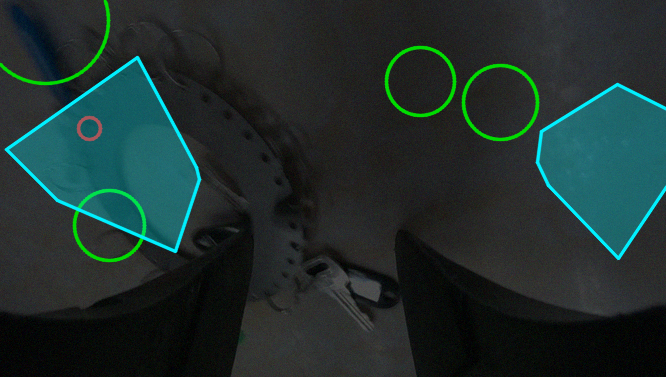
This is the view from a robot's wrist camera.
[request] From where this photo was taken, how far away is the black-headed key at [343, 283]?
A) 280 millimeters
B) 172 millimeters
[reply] B
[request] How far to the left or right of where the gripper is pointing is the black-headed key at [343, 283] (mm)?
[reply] 9 millimeters right.
